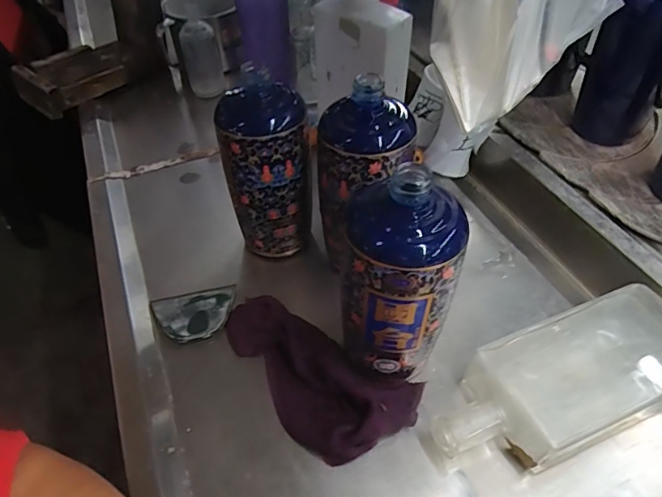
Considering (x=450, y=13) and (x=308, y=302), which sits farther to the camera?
(x=308, y=302)

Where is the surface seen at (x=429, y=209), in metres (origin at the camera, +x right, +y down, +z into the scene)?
(0.060, -0.024, 0.296)

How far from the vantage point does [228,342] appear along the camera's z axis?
1.405 feet

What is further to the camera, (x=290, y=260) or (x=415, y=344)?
(x=290, y=260)

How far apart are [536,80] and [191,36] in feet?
1.53

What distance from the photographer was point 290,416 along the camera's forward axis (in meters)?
0.37

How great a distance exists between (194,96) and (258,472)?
581 millimetres

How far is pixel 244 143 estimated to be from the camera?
39.4 centimetres

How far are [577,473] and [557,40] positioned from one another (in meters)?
0.36

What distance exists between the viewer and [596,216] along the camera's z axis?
47.8cm

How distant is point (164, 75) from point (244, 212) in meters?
0.43

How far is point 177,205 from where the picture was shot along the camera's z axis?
1.940 ft

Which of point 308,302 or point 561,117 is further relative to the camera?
point 561,117

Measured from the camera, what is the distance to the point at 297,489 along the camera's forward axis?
337 millimetres

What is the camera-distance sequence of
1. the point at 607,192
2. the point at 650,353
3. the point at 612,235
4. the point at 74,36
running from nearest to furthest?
the point at 650,353
the point at 612,235
the point at 607,192
the point at 74,36

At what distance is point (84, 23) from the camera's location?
3.381ft

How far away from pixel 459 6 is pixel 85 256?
121.3 cm

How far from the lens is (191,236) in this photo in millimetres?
579

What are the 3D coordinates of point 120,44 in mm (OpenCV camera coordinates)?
(-360, -346, 804)

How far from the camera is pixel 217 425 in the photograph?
375 mm

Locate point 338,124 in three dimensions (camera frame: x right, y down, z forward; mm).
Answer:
(5, -101, 392)

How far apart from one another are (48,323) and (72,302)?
8.7cm

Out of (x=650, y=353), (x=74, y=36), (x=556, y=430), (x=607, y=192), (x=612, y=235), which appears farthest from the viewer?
(x=74, y=36)
